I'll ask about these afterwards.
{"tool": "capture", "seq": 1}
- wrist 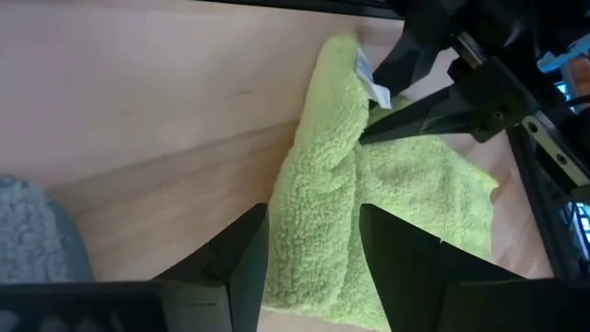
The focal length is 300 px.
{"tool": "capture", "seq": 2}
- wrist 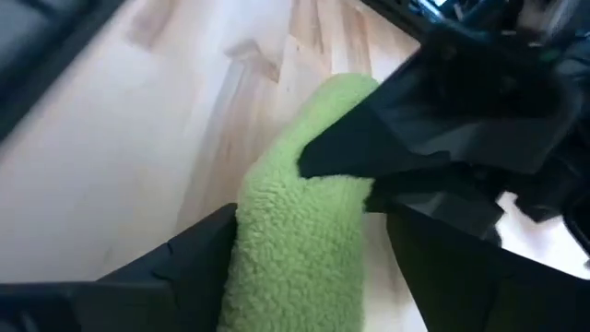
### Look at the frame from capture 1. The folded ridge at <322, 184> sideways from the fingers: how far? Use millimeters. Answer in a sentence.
The sideways correction needed to align the end effector with the folded ridge at <322, 184> is 3 mm to the right.

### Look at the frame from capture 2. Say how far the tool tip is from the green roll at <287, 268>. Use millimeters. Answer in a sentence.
Measured from the fingertips, the green roll at <287, 268> is 29 mm away.

